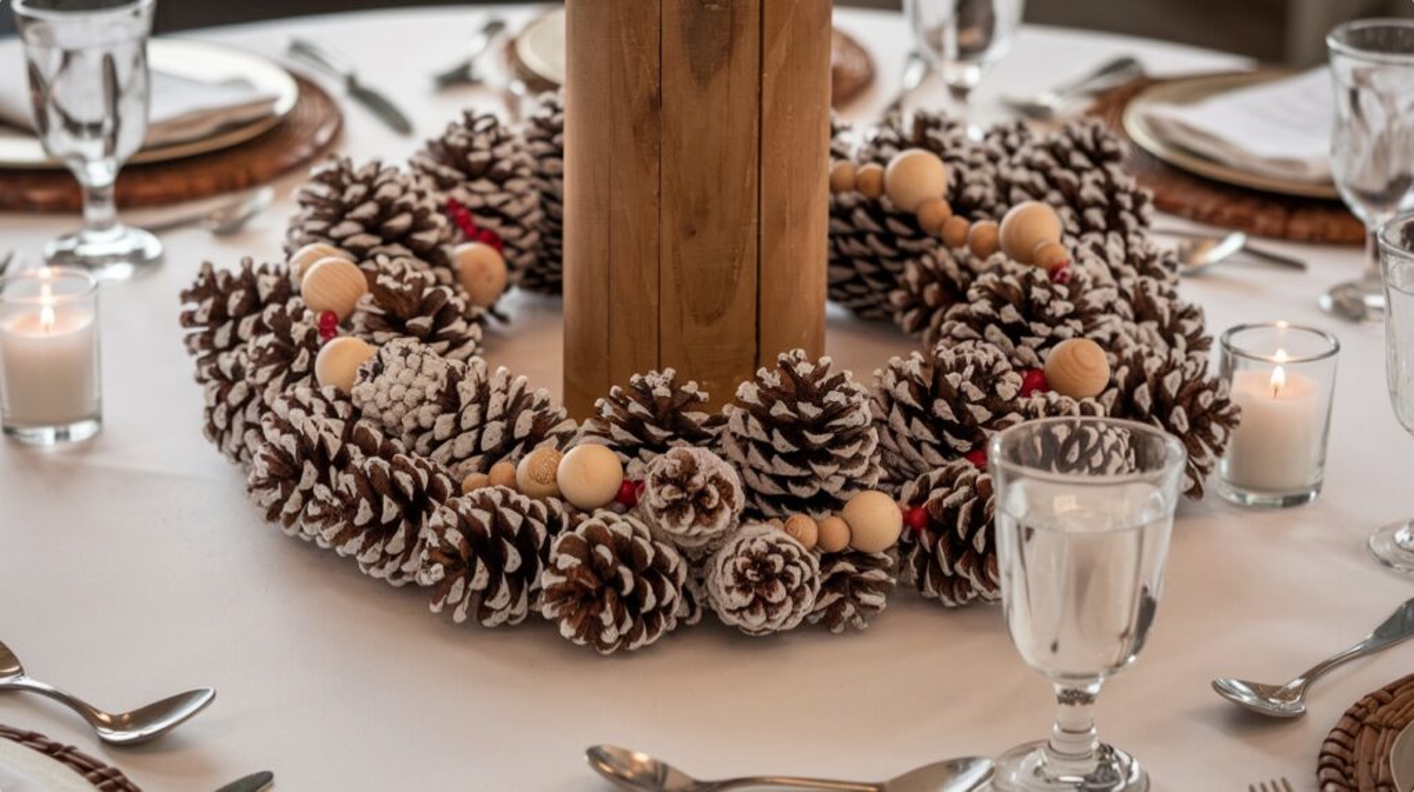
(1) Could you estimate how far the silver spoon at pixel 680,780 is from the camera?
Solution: 92.5 cm
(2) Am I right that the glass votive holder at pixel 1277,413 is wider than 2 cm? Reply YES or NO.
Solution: YES
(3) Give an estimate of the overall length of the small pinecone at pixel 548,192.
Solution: 9.7 cm
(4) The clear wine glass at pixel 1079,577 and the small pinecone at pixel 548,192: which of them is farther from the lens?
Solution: the small pinecone
